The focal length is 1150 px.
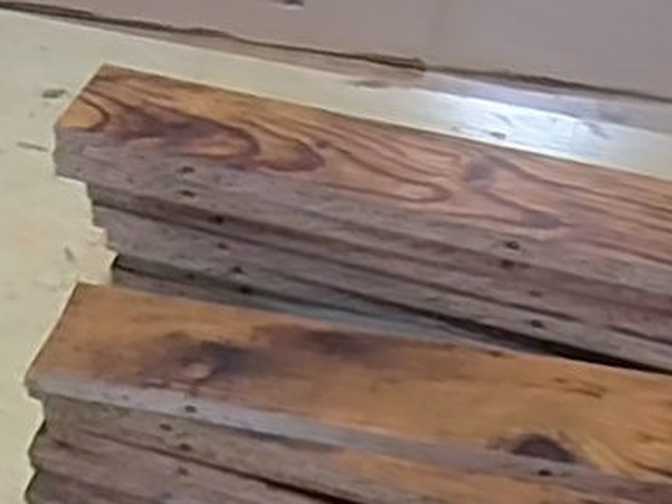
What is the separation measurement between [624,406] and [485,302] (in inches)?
2.99

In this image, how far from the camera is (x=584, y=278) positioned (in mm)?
533

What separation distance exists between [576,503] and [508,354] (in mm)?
75

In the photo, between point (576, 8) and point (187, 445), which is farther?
point (576, 8)

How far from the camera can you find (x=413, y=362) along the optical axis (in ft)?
1.800

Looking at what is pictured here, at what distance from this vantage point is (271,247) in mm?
578

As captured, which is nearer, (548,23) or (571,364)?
(571,364)

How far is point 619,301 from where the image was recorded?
538 mm

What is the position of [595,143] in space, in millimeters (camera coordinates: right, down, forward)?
(177, -76, 814)

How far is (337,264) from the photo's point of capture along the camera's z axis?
1.877 ft

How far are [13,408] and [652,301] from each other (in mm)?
340

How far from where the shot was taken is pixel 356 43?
0.916 meters

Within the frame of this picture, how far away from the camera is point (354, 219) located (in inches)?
21.68

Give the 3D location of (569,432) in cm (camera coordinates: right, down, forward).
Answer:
(10.0, 7.8, 52.4)

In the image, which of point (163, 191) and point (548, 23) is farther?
point (548, 23)

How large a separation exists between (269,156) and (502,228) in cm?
11.7

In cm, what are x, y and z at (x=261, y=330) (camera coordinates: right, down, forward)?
(-3.6, 3.7, 55.5)

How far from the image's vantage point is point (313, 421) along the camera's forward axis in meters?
0.525

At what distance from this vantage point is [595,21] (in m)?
0.978

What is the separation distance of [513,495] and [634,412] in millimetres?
67

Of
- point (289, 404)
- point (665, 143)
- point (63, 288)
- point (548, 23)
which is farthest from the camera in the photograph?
point (548, 23)

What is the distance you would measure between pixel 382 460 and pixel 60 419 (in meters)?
0.164

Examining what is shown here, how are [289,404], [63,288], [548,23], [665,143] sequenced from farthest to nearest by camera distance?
[548,23] > [665,143] > [63,288] > [289,404]
